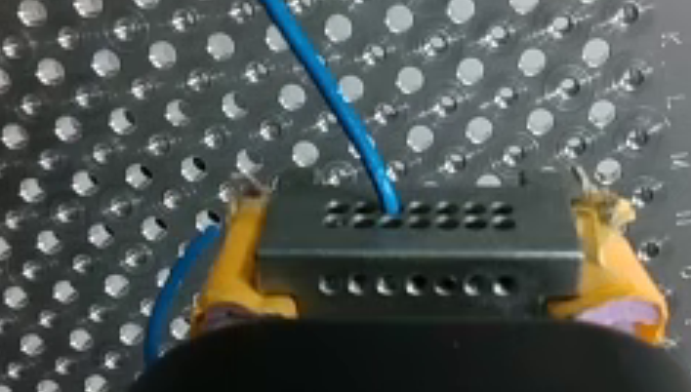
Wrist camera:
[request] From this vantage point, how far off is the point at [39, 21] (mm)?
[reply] approx. 333 mm
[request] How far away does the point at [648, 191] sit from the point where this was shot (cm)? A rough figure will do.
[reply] approx. 31 cm
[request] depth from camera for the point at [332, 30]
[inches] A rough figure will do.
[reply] approx. 12 in
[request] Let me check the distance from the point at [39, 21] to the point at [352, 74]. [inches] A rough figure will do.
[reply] approx. 5 in
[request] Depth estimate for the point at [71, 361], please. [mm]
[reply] approx. 381 mm
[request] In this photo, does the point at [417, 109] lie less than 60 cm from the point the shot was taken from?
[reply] yes
